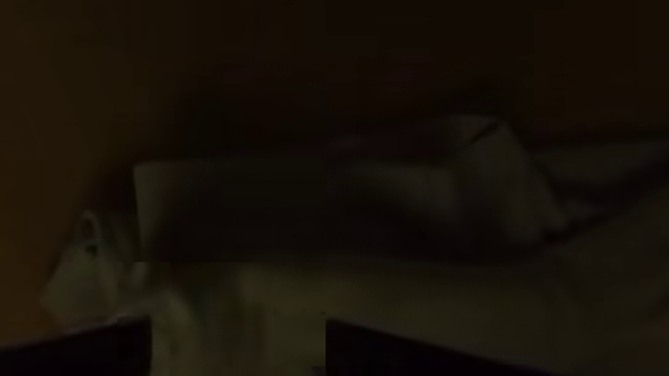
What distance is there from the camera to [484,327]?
0.711ft

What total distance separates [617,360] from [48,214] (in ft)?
0.974

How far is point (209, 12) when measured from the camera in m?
0.235

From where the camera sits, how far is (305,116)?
242 millimetres

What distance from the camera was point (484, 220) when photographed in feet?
0.794

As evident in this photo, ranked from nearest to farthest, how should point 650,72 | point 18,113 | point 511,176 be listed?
1. point 18,113
2. point 511,176
3. point 650,72

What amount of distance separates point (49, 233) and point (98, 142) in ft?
0.139

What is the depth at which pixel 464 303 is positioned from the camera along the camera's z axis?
21.4 cm

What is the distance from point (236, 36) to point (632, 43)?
0.262 metres

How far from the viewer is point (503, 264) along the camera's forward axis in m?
0.242

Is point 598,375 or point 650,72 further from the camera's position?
point 650,72

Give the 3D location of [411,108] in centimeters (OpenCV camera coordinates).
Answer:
(3.6, -3.7, 26.1)

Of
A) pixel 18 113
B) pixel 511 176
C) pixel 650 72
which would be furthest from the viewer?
pixel 650 72

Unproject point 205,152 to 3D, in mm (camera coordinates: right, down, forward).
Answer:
(-52, -15, 226)

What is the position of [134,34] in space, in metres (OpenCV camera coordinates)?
(-0.083, -0.066, 0.222)

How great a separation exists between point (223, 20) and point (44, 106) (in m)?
0.086

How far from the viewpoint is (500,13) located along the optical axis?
290mm

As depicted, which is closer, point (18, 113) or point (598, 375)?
point (18, 113)

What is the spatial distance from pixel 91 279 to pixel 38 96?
84mm

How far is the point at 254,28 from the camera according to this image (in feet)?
0.790

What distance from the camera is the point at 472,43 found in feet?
0.918

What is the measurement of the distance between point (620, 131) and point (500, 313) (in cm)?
16.3

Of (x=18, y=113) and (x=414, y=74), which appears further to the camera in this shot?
(x=414, y=74)
